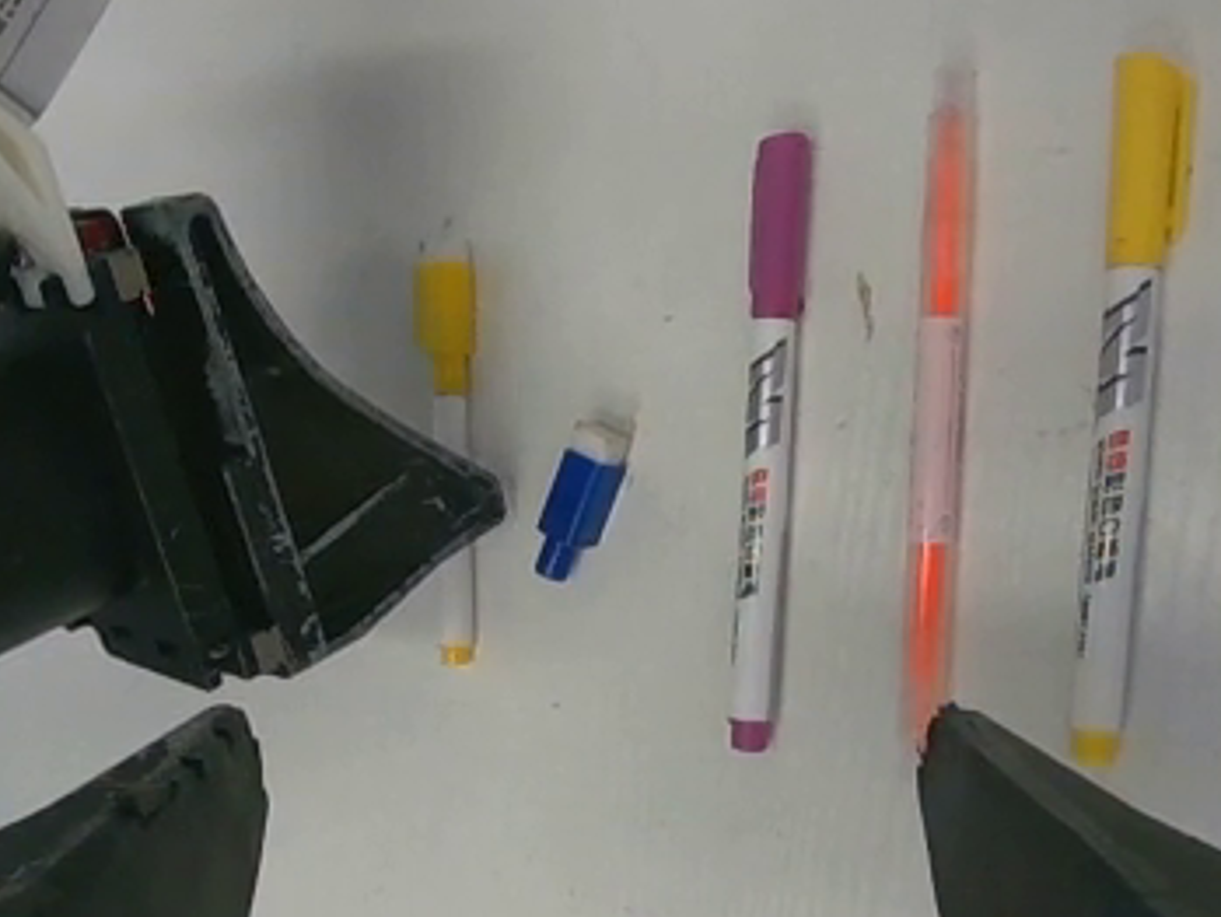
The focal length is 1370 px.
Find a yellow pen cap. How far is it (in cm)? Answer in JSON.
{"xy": [1149, 187], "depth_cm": 26.5}
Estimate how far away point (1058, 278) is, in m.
0.28
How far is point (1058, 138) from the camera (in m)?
0.28
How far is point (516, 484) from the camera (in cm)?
36.2
